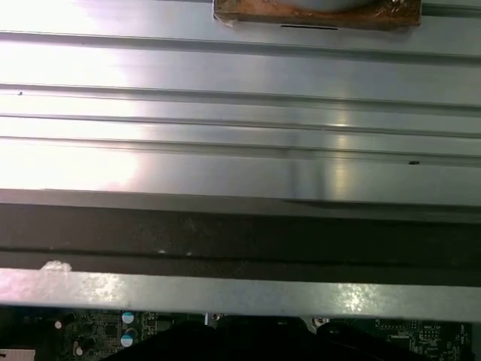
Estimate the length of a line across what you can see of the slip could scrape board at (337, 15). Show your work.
Physical size ≈ 15.6 cm
Endpoints: (215, 15), (420, 15)
Size in pixels = 420 − 215 = 205 px
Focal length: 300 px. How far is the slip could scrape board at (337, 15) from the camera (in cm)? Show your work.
Distance = focal length × physical size ÷ size in pixels = 300 × 15.6 ÷ 205 = 22.8 cm
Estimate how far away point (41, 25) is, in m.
0.227
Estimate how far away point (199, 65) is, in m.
0.230
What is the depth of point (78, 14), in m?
0.227
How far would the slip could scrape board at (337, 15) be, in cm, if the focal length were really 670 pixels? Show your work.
Distance = focal length × physical size ÷ size in pixels = 670 × 15.6 ÷ 205 = 51.0 cm
